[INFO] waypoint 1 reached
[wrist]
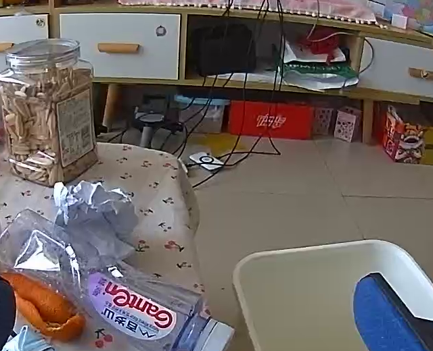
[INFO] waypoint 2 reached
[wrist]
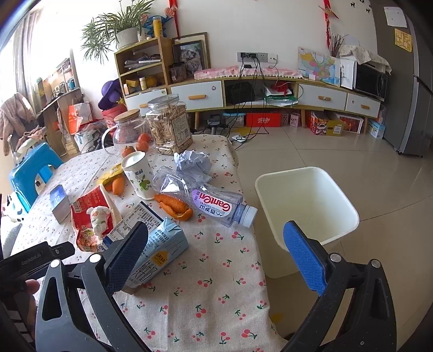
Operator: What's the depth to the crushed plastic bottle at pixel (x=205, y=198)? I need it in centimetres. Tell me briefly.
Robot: Approximately 23.1 centimeters.
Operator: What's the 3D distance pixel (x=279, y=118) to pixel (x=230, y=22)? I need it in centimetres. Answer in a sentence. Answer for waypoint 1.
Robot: The distance is about 35.2 centimeters.
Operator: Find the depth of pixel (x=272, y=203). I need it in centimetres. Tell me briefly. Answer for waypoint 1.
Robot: Roughly 103.2 centimeters from the viewpoint.
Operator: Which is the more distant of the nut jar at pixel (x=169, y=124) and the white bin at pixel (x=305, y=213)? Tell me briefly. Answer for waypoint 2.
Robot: the white bin
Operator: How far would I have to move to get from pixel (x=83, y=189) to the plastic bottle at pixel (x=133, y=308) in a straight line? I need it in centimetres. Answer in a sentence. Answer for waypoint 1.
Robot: It's about 10.2 centimeters.
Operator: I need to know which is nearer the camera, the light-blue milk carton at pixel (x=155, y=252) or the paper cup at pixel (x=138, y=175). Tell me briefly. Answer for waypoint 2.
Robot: Should be the light-blue milk carton.
